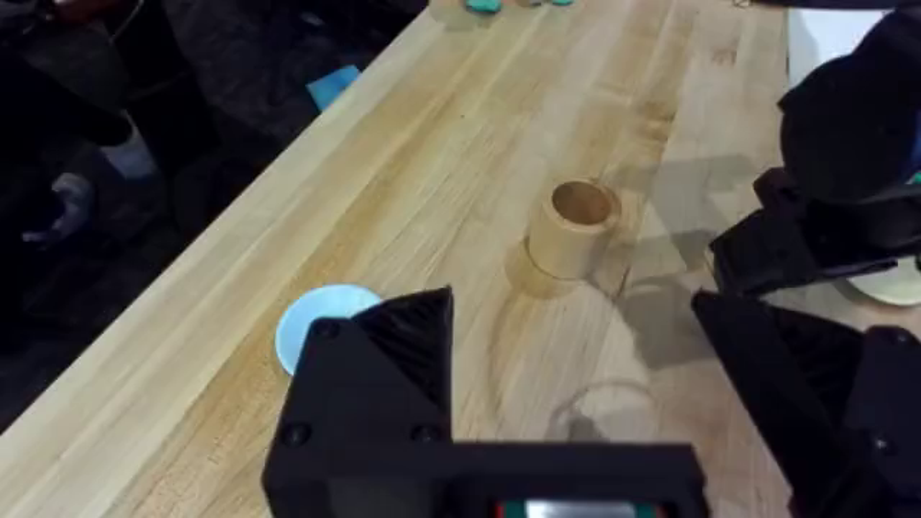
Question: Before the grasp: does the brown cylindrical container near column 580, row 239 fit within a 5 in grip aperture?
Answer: yes

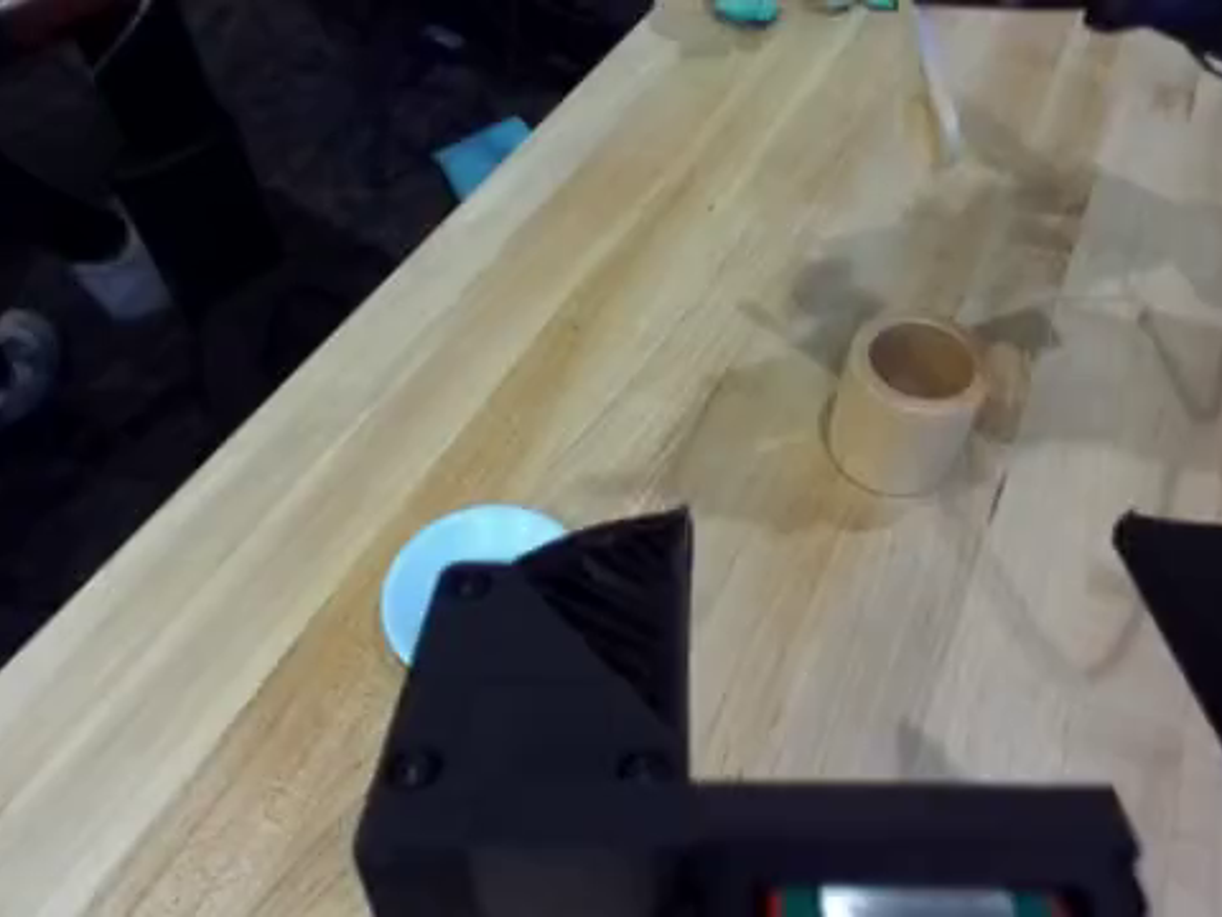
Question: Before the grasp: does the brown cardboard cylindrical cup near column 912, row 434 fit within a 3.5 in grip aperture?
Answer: yes

